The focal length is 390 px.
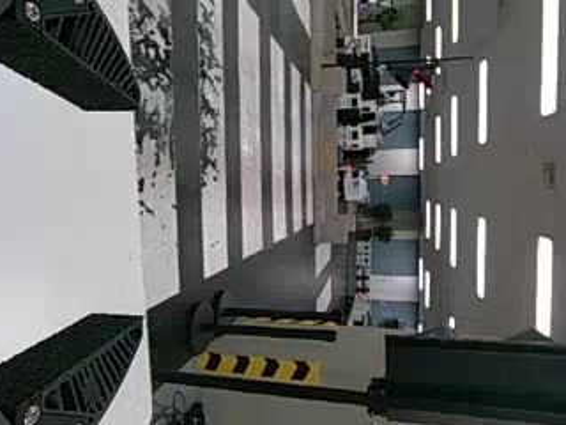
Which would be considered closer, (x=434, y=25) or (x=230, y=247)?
(x=230, y=247)

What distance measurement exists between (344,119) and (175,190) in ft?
24.229

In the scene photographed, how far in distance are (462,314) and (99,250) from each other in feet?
25.321

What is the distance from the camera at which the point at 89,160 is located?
549 mm

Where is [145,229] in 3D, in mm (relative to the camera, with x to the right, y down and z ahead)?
(-689, 85, 1930)

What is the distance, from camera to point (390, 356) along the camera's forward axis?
1.502 m

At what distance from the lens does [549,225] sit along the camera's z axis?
357.3 centimetres

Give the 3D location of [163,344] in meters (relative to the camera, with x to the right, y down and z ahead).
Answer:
(-0.651, 0.719, 2.090)

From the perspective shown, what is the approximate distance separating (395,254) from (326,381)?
1181.8cm

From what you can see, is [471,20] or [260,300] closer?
[260,300]

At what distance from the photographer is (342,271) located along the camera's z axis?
10.713 m

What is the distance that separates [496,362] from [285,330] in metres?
1.180

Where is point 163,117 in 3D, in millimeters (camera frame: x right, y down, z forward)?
(-649, -515, 2082)

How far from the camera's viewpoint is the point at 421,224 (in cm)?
1311.3

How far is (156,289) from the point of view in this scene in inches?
79.72

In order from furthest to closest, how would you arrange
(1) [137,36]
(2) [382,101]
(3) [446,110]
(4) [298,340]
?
1. (2) [382,101]
2. (3) [446,110]
3. (4) [298,340]
4. (1) [137,36]

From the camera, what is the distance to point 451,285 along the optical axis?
8.137m

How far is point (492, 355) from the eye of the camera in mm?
1419

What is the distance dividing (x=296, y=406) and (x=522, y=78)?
4210 mm

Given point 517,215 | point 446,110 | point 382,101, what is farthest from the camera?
point 382,101

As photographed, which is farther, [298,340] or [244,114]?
[244,114]

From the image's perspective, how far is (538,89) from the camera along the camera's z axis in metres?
3.821

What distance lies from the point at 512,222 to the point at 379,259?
9235mm
